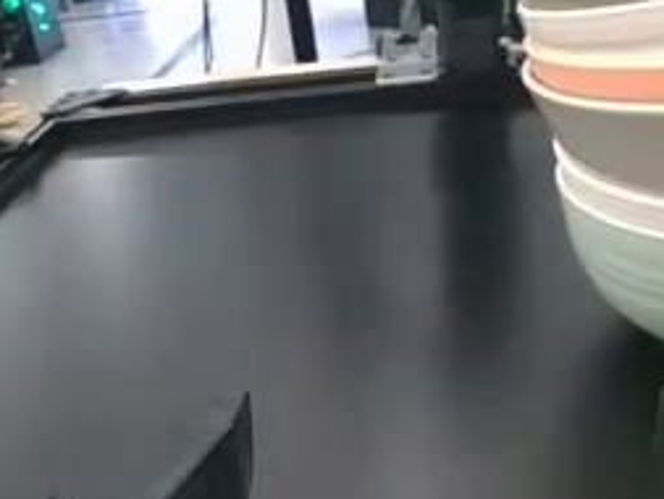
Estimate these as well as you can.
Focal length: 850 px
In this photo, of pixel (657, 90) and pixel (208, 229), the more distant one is pixel (208, 229).
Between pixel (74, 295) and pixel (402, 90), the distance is 334 millimeters.
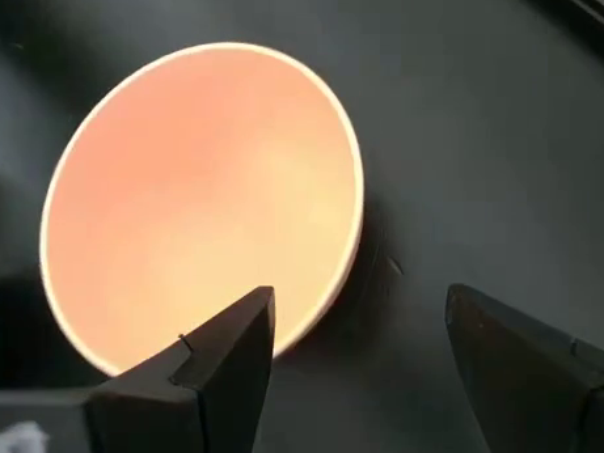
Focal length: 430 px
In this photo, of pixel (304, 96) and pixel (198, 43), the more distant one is pixel (198, 43).
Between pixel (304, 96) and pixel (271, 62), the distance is 22 millimeters.
